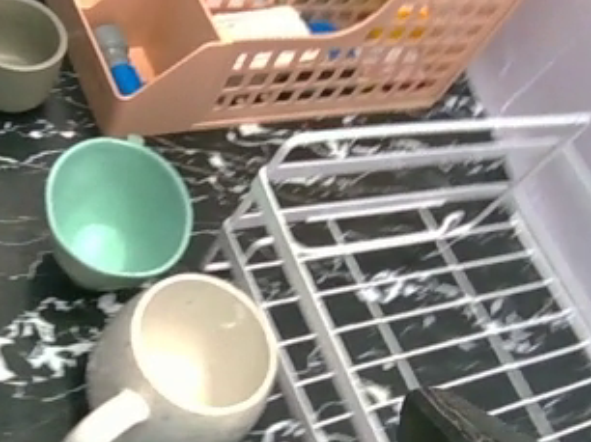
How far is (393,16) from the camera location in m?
0.569

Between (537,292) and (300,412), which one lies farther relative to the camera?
(537,292)

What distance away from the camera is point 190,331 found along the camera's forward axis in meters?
0.405

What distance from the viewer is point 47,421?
0.403 m

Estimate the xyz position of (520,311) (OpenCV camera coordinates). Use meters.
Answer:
(0.177, 0.073, 0.616)

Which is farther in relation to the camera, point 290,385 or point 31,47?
point 31,47

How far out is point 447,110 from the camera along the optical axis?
724 millimetres

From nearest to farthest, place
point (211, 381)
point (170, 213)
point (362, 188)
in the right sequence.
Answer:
point (211, 381), point (170, 213), point (362, 188)

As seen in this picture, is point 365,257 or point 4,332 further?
point 365,257

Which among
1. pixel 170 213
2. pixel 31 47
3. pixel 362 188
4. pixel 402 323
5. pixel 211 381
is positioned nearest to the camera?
pixel 211 381

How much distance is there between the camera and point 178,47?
21.62 inches

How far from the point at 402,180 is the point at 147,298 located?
12.65 inches

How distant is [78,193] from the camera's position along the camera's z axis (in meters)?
0.457

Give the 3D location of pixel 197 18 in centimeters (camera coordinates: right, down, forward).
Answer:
(-6.6, -13.4, 52.2)

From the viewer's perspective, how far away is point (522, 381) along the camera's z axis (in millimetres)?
574

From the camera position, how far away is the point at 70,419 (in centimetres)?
40.9

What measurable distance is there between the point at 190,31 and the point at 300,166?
6.13 inches

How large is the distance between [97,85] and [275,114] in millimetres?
145

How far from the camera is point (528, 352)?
0.594m

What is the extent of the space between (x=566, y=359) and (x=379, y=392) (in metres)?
0.184

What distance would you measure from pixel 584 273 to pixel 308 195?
24.9cm

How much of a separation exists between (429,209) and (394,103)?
0.103 metres

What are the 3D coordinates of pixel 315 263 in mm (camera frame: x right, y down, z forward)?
(14, 31, 553)
